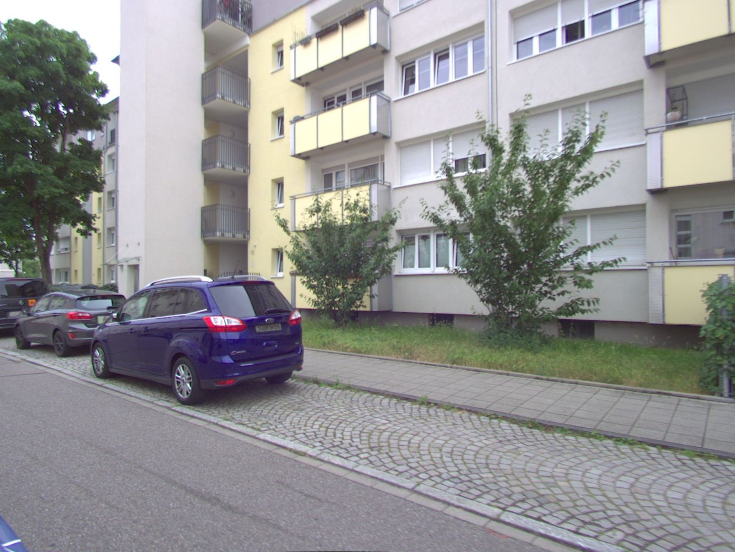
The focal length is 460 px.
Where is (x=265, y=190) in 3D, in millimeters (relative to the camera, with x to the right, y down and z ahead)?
(-4265, -3455, 18798)

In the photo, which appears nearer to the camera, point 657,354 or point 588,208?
point 657,354

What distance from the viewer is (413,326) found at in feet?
47.9

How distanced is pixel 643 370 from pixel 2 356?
43.6 ft

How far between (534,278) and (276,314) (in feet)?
21.4

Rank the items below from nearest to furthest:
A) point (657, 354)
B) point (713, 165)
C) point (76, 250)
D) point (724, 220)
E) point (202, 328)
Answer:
point (202, 328) < point (657, 354) < point (713, 165) < point (724, 220) < point (76, 250)

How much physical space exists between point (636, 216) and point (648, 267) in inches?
47.0

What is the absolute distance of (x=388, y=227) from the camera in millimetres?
12678

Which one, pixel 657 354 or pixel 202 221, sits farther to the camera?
pixel 202 221

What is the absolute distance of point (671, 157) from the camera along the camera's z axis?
32.2ft

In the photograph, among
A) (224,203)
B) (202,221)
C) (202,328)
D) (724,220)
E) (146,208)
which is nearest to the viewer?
(202,328)

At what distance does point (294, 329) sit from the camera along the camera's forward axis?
21.2 ft

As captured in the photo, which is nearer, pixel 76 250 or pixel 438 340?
pixel 438 340

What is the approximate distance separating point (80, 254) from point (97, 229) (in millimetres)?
3913

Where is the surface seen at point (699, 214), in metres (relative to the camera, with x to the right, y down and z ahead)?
(7.38, -1.34, 10.75)

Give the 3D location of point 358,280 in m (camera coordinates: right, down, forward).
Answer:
(-0.28, 0.12, 12.46)

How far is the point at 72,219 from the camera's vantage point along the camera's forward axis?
2534 centimetres

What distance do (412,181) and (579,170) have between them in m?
6.28

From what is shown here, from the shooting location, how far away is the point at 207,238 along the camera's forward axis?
1857cm

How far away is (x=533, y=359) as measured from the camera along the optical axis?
8.23 meters

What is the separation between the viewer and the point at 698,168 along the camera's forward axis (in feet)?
31.3

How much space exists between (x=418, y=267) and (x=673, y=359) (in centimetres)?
747

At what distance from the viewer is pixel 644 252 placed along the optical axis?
1101cm
